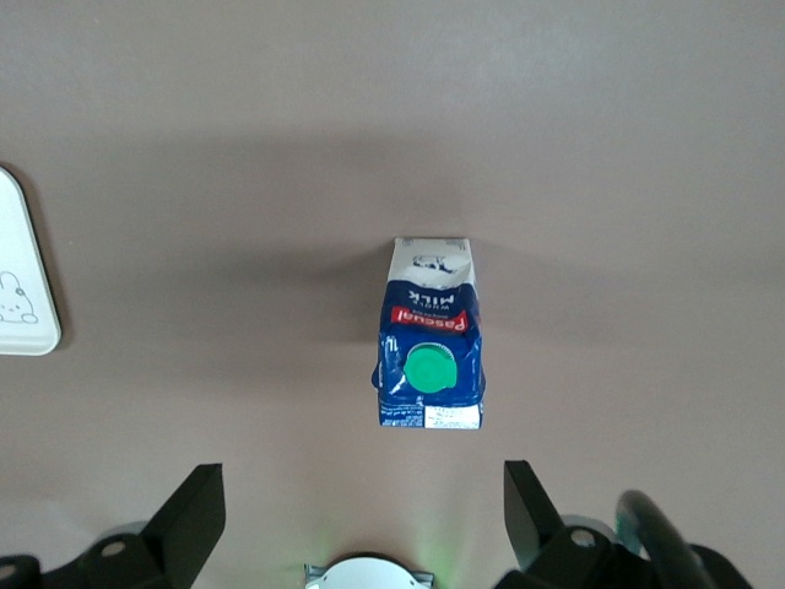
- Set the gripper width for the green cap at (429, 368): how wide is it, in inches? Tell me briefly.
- The width across the green cap at (429, 368) works out to 1.3 in.
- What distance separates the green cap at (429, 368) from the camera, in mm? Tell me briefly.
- In camera coordinates, the green cap at (429, 368) has a depth of 304 mm.
